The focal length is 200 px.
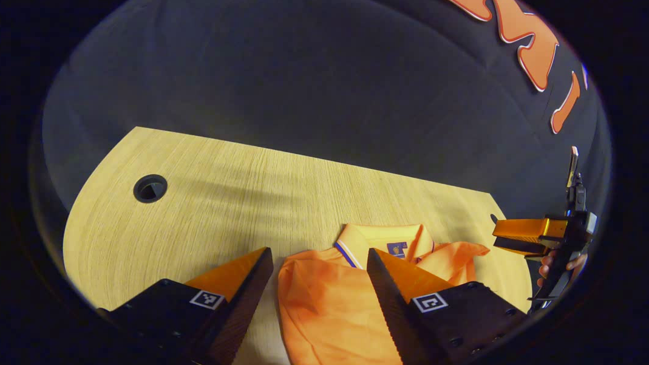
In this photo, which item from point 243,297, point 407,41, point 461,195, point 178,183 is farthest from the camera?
point 461,195

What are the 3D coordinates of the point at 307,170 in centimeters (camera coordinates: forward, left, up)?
(33.0, 2.9, 2.3)

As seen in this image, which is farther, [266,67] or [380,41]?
[266,67]

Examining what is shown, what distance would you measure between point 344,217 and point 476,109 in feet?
1.060

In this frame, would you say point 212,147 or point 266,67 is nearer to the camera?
point 266,67

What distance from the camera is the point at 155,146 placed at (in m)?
0.243

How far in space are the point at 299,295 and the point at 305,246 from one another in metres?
0.071

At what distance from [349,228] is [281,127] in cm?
20.3

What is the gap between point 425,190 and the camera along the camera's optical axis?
0.405m

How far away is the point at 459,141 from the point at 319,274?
1.221 feet

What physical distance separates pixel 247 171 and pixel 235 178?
0.026 m

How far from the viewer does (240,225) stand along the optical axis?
0.216m

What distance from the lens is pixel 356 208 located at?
0.991 ft

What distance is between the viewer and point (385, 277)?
10.3 centimetres

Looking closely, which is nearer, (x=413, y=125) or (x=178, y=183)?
(x=178, y=183)

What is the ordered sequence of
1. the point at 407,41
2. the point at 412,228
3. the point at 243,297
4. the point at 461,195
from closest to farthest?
1. the point at 243,297
2. the point at 407,41
3. the point at 412,228
4. the point at 461,195

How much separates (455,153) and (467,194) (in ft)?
0.710

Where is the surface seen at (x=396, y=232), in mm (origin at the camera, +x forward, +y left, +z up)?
(272, -108, -88)

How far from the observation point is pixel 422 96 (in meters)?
0.244

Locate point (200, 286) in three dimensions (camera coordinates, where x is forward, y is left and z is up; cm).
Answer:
(7.7, 6.8, -6.7)

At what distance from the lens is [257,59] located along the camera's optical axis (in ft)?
0.644

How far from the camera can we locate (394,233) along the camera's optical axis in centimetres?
27.1

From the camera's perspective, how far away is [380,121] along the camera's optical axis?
0.288m
